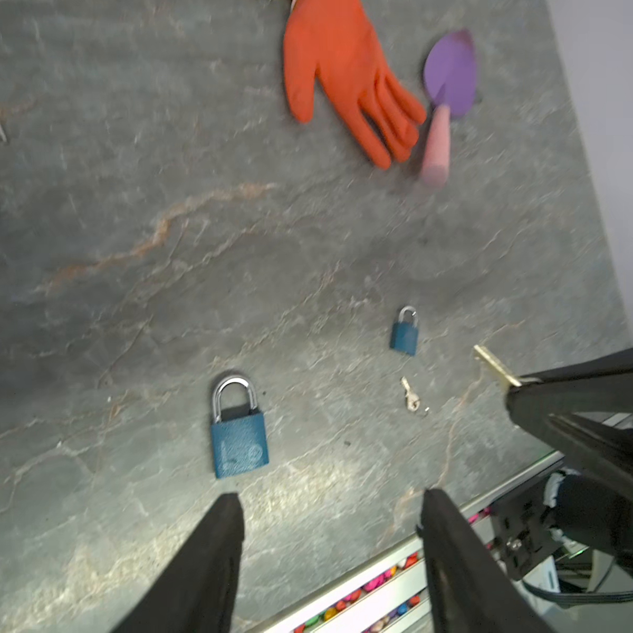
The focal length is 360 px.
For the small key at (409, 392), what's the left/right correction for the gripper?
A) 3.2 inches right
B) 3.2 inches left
A
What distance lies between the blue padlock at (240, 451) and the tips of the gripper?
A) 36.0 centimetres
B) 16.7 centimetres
B
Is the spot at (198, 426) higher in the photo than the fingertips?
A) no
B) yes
B
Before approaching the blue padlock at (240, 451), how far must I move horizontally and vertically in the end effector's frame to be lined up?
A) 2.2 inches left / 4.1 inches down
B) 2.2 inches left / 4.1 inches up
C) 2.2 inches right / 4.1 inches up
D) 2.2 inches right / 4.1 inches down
A
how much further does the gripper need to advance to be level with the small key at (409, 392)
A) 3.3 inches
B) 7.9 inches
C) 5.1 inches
B
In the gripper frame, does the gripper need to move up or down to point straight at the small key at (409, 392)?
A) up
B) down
B
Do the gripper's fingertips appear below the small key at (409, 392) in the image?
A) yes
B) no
A
